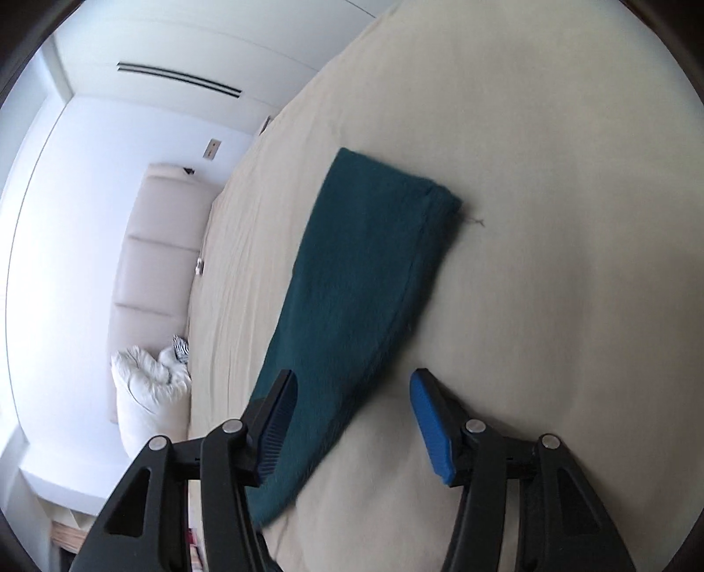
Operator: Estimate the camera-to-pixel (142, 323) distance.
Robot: From where the picture was taken, pixel (142, 323) is about 1380 mm away.
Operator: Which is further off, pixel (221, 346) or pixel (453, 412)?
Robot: In this photo, of pixel (221, 346) and pixel (453, 412), the more distant one is pixel (221, 346).
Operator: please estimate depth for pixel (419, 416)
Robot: The range from the camera to pixel (419, 416) is 90 mm.
